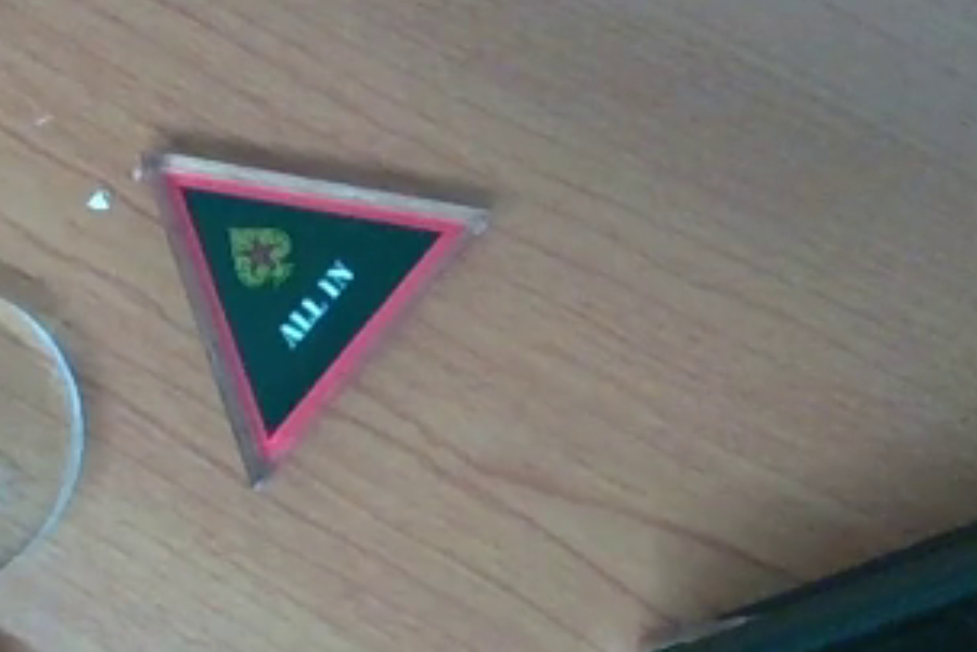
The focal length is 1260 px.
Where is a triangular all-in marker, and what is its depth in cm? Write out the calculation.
Location: (297, 268)
Endpoints: (196, 322), (482, 225)
Span in pixels = √((482 - 196)² + (322 - 225)²) = 302 px
Real span ≈ 5.9 cm
Depth = focal length × real span / span in pixels = 1260 × 5.9 / 302 = 24.6 cm
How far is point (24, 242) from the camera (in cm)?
25.2
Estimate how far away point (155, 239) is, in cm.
25.2
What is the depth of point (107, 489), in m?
0.246
